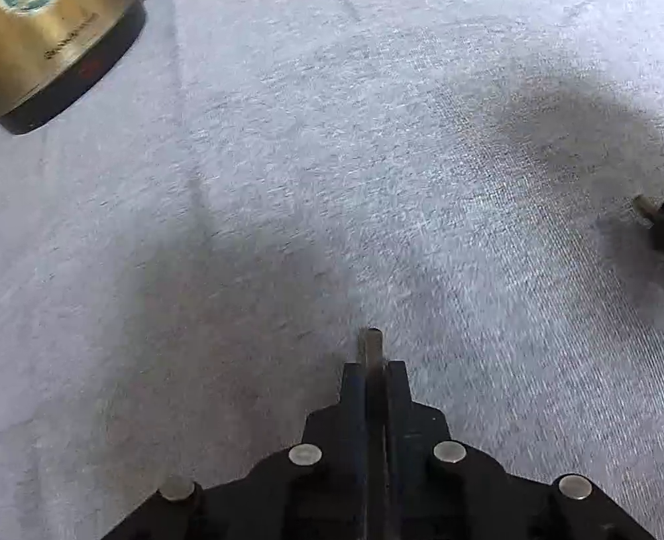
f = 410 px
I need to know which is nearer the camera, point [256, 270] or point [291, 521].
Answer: point [291, 521]
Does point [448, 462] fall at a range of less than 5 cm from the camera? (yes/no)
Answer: no
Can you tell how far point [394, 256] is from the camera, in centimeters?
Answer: 14.2
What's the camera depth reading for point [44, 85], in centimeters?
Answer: 20.0
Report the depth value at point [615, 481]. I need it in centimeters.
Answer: 9.7
